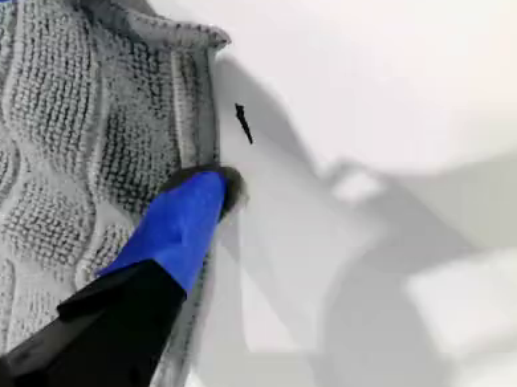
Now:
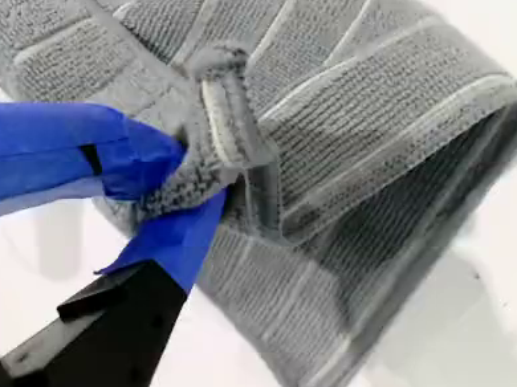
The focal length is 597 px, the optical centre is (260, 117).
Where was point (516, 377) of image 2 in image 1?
out of view
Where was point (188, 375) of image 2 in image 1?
out of view
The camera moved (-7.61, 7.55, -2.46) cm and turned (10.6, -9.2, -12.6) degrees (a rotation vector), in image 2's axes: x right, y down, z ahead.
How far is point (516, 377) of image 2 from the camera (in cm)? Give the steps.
Same point in image 1: out of view, so can't triangulate
Depth: about 17.8 cm
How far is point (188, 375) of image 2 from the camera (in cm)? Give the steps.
Same point in image 1: out of view, so can't triangulate
Depth: about 23.8 cm
